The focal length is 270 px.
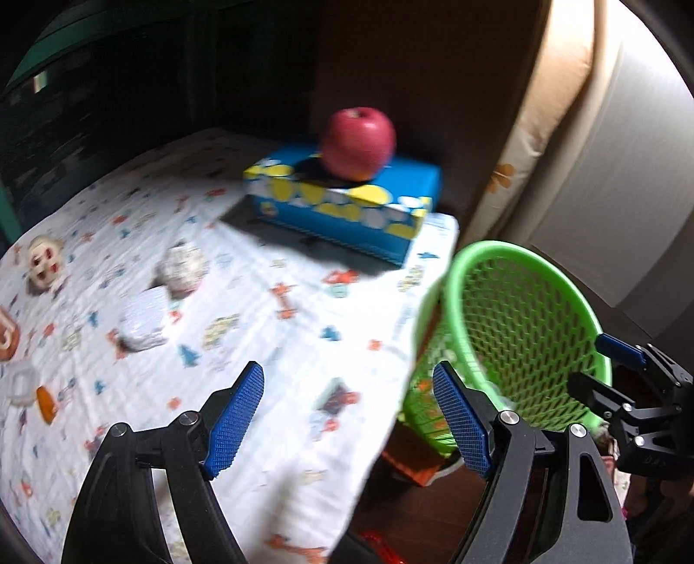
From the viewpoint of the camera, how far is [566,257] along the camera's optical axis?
1.674ft

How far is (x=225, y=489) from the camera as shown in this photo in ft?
0.531

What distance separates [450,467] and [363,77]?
28.68 inches

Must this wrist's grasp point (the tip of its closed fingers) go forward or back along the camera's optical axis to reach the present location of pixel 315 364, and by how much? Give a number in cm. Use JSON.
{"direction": "forward", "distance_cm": 11.2}

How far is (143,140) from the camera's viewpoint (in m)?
0.461

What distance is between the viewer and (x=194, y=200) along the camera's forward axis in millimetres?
385

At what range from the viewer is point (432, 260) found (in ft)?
1.087

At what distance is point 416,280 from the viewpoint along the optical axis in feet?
1.016

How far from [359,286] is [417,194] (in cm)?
12.4

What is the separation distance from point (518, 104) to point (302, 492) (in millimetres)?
494

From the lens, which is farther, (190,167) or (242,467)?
(190,167)

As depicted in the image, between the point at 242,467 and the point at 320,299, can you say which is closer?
the point at 242,467

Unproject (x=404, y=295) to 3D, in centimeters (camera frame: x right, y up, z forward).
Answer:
(6.5, 0.0, 29.7)

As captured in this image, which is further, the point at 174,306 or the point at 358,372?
the point at 174,306

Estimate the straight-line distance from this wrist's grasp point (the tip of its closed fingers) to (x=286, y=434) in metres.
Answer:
0.119

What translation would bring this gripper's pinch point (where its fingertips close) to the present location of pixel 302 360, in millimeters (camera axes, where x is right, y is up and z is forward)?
(-40, -27, 113)

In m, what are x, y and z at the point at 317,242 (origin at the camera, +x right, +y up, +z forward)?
(-0.038, 0.069, 0.344)

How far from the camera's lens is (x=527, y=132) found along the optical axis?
1.420 feet

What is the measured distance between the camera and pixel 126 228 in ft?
1.095

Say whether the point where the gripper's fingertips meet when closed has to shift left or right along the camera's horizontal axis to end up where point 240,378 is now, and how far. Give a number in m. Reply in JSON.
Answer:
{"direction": "left", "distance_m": 0.042}

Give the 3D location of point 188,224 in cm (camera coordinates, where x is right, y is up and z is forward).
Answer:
(-24.1, 10.9, 34.8)

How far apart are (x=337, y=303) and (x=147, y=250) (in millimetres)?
293

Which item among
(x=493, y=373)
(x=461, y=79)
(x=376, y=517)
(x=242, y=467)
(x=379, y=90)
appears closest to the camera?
(x=242, y=467)

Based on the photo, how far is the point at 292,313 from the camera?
0.276 metres

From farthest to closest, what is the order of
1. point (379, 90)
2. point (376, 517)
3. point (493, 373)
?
point (376, 517) → point (493, 373) → point (379, 90)

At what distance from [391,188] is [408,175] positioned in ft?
0.148

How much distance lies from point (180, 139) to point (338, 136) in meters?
0.602
